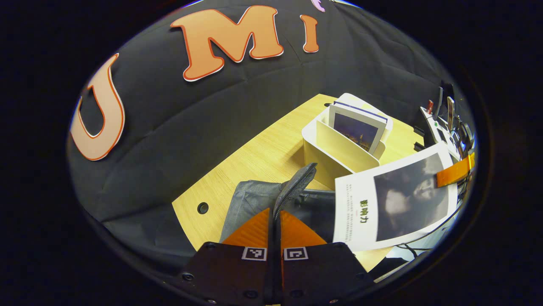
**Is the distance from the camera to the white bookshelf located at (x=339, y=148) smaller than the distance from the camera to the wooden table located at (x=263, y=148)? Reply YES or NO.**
YES.

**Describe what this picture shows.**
A fisheye view from a gripper shows a wooden table with a white holder, a dark grey fabric item and printed covers, in front of a black curtain with large orange letters.

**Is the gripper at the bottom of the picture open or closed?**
The gripper looks closed or almost closed.

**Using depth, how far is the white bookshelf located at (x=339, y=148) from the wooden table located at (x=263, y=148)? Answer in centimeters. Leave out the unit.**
32.5

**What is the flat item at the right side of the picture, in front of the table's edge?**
A book with a dark portrait cover

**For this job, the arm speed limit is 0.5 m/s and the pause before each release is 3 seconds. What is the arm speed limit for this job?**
0.5 m/s

